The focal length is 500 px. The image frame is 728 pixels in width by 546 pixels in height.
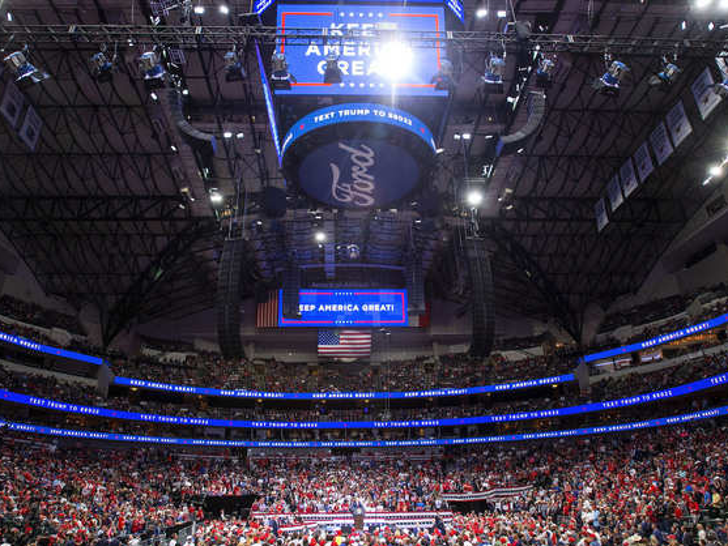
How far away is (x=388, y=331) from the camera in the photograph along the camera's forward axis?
47.3 metres

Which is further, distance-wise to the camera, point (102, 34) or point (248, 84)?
point (248, 84)

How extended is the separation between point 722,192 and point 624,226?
521 cm

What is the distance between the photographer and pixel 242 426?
3833cm

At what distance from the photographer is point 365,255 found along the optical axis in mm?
39107

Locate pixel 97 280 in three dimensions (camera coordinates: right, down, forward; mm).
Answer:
(-18861, 487, 35411)

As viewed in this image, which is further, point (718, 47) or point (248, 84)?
point (248, 84)

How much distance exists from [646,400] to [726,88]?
71.4 ft

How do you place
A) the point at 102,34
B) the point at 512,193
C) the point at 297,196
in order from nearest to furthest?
the point at 102,34 < the point at 297,196 < the point at 512,193

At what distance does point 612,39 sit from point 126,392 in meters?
40.6

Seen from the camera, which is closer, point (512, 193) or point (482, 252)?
point (482, 252)

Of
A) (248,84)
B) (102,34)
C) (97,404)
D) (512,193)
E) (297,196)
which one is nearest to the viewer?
(102,34)

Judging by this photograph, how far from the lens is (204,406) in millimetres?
41635

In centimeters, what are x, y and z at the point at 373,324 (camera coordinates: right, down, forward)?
(59, 337, 3331)

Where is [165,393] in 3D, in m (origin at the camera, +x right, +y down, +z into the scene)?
(-16.67, 10.10, 42.34)

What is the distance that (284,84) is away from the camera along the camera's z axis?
12.0 meters

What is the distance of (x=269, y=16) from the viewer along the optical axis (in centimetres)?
1220

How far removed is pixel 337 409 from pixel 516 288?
18944 millimetres

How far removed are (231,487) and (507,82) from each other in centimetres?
2721

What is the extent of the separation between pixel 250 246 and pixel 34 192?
1318cm

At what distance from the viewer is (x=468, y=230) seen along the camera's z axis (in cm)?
2993

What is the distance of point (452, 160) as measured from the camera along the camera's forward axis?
23.8m

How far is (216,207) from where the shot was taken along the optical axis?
26162 mm
